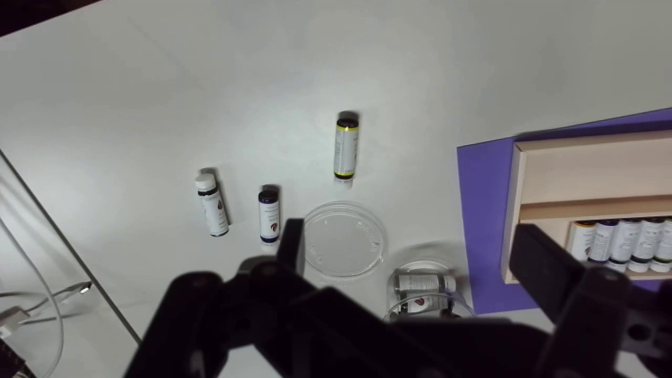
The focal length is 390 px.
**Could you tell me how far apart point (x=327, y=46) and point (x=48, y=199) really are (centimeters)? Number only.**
41.0

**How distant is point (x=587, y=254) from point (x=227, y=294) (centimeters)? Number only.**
48.8

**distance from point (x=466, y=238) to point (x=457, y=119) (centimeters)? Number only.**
16.0

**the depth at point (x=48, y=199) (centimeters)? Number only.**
49.6

